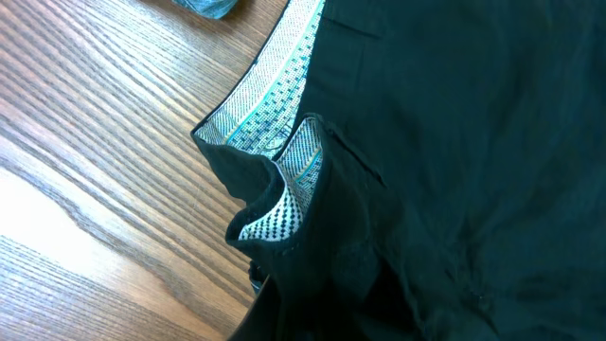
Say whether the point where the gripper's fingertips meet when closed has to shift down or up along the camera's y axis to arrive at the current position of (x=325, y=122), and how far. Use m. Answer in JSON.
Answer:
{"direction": "up", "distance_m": 0.072}

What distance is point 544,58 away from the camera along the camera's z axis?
0.263 metres

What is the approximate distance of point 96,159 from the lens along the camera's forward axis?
0.685ft

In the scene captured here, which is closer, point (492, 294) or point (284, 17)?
point (284, 17)

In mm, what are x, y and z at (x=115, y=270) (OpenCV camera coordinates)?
(-134, 70, 216)

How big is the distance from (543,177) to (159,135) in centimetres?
31.9

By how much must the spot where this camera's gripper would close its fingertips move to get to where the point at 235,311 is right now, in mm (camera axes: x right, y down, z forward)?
(-51, 73, 139)

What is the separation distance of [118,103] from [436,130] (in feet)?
0.788

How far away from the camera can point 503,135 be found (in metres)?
0.261

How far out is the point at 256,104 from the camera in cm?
22.4

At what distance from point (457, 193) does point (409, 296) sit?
0.095 meters

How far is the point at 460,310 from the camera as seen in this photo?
0.264 metres

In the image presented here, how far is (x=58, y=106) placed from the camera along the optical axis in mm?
203

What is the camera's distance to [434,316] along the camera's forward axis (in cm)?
25.7

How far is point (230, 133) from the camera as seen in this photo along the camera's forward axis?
0.221 m

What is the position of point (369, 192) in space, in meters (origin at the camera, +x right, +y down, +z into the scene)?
(0.053, 0.017, 0.249)

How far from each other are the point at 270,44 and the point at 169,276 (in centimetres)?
18.6

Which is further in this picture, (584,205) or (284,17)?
(584,205)

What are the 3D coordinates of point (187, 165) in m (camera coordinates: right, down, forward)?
(-0.084, -0.004, 0.221)

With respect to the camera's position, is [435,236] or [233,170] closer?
[233,170]

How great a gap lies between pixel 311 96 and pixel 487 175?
0.540ft

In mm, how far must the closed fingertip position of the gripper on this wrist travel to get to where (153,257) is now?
167

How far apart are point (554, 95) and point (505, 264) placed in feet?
0.506

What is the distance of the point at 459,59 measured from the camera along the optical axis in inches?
9.92

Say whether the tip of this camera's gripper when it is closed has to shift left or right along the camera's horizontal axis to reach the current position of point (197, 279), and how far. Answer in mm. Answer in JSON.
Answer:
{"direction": "left", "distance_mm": 78}
